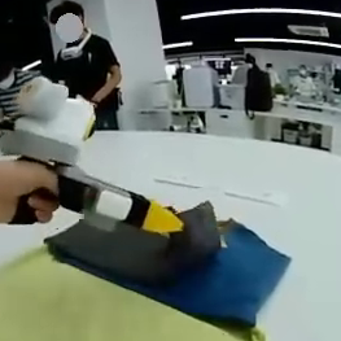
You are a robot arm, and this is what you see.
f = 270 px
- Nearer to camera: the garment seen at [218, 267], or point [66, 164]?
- point [66, 164]
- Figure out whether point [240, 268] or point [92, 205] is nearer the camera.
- point [92, 205]
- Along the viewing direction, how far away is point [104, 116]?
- approx. 176.8 centimeters
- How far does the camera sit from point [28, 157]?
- approx. 21.0 centimeters
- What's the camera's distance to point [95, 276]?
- approx. 30.9 centimeters
